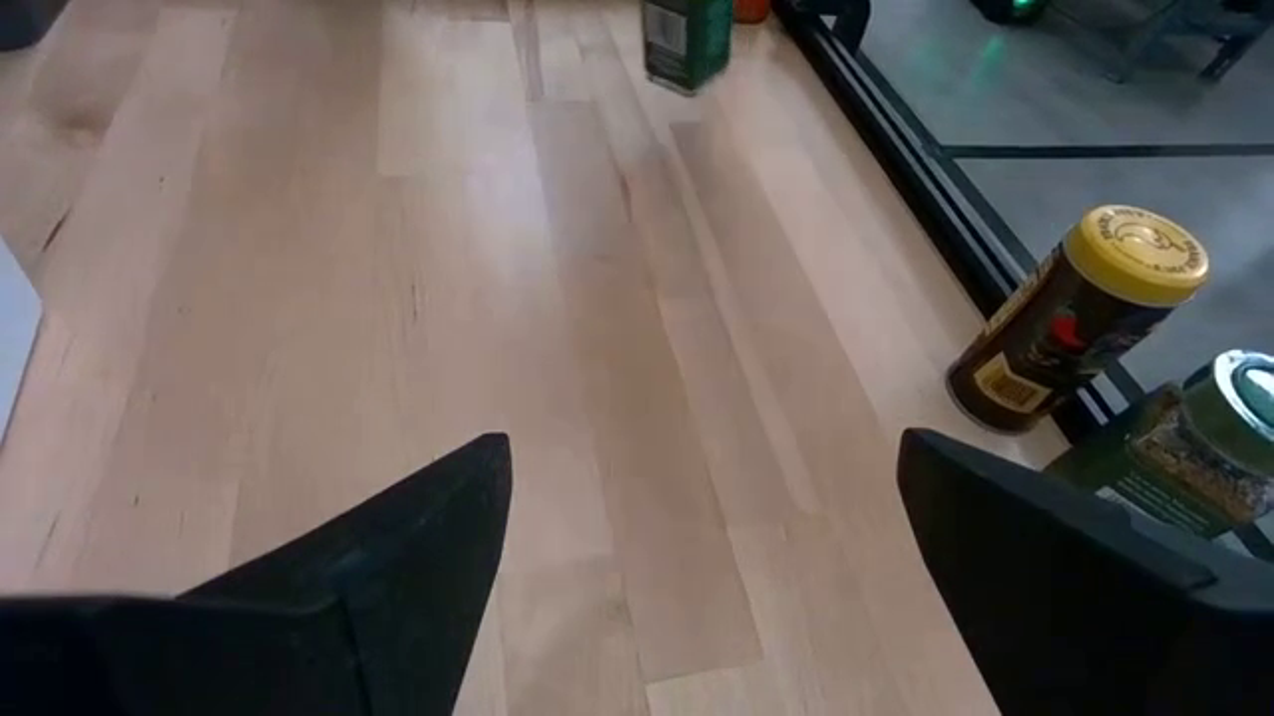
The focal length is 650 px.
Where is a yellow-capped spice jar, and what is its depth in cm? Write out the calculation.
Position in the image: (1121, 271)
Endpoints: (1032, 277), (1114, 359)
Span in pixels = sqrt((1114 - 1032)^2 + (359 - 277)^2) = 116 px
Real span ≈ 4.7 cm
Depth = focal length * real span / span in pixels = 650 * 4.7 / 116 = 26.3 cm
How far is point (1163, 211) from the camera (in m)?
2.08
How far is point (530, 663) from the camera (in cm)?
22.7
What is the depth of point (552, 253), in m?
0.35
